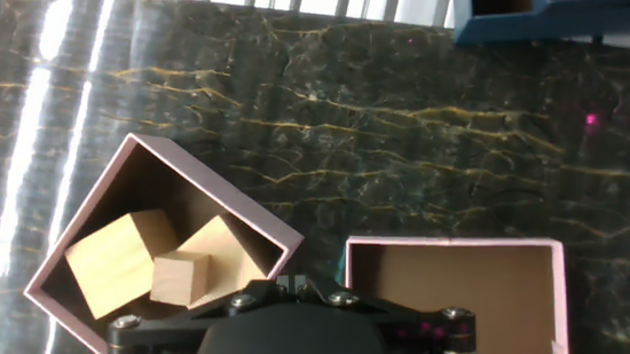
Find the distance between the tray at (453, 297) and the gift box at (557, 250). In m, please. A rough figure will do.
0.08 m
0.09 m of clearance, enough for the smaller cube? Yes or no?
yes
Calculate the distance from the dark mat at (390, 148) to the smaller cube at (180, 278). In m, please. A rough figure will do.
0.19 m
